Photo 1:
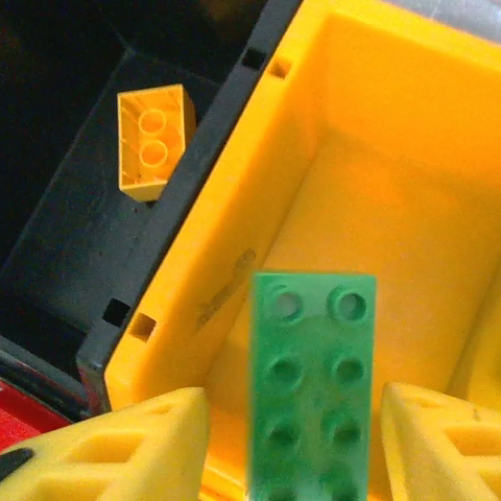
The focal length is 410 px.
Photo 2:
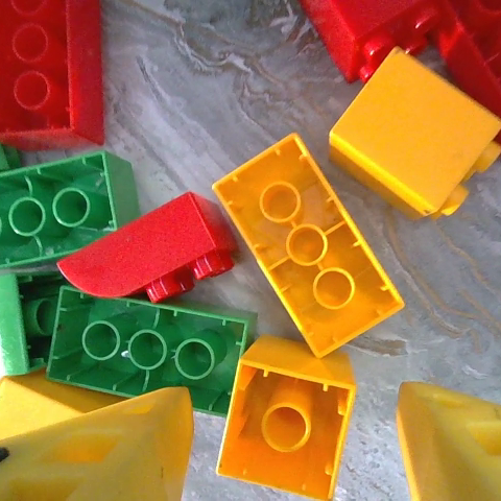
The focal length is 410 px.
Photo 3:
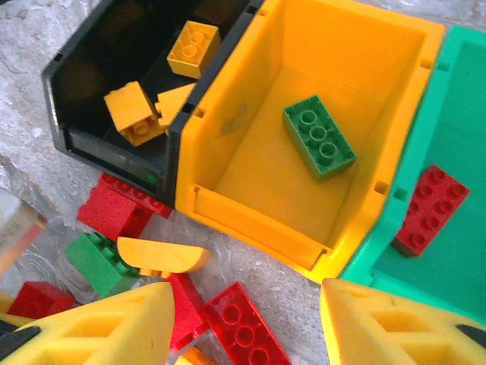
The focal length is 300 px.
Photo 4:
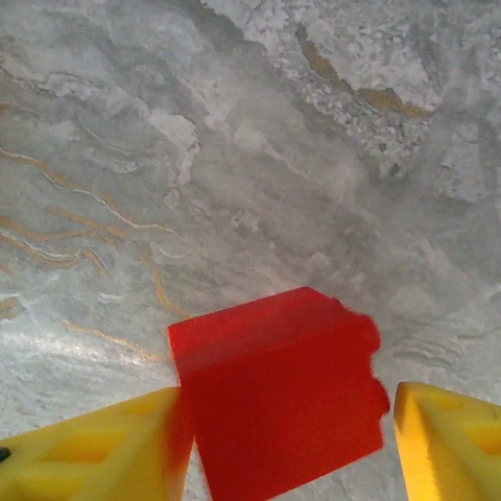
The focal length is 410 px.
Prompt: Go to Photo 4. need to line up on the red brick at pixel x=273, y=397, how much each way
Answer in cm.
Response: 0.4 centimetres left / 1.1 centimetres up

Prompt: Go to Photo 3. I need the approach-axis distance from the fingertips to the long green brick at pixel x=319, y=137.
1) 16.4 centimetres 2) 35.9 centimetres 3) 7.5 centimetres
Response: 1

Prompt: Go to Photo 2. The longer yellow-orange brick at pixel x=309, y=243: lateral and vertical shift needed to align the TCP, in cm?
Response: 0.5 centimetres right / 1.8 centimetres up

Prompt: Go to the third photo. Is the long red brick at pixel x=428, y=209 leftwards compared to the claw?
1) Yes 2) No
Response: 2

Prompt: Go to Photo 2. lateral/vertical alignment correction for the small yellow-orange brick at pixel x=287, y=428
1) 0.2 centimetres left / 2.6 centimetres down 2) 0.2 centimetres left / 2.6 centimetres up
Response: 1

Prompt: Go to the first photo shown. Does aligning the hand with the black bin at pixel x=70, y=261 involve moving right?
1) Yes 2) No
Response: 2

